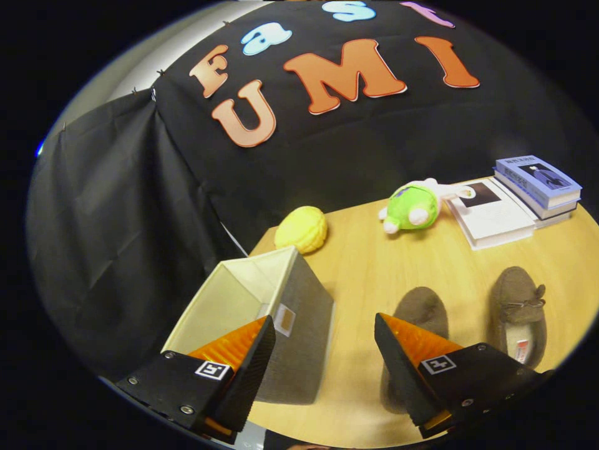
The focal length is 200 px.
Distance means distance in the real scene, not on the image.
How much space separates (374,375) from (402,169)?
2.191ft

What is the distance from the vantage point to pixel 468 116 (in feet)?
1.29

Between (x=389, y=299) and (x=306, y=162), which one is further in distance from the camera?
(x=306, y=162)

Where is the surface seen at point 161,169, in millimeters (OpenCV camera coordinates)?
(-671, -308, 790)

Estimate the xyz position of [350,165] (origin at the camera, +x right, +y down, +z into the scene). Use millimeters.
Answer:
(173, -241, 673)

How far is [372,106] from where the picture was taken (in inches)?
20.57

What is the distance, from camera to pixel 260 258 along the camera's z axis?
32.5 cm

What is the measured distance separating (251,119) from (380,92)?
0.49 metres

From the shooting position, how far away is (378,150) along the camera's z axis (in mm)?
605

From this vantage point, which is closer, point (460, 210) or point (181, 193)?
point (460, 210)

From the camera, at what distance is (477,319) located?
17.8 cm

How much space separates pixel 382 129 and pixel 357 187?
0.26 meters

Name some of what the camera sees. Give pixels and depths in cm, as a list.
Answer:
- wooden table (365, 275): 38.2 cm
- storage box (254, 312): 39.0 cm

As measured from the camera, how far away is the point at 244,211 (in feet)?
3.22

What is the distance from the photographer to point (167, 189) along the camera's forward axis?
804 mm

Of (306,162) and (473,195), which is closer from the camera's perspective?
(473,195)

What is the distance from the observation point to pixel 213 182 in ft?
3.04

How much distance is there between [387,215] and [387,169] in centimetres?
28.2
